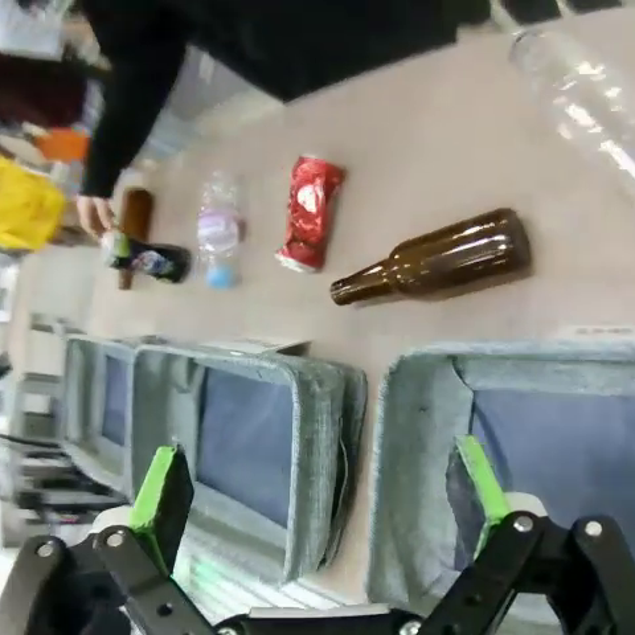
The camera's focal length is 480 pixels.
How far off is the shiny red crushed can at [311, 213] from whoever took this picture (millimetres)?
513 mm from the camera.

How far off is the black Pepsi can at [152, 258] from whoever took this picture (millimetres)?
695 mm from the camera.

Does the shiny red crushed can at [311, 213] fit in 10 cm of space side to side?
yes

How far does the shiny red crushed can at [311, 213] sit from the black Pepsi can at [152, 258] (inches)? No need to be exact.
12 in or so.

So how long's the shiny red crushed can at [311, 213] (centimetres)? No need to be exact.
Probably 13 cm.

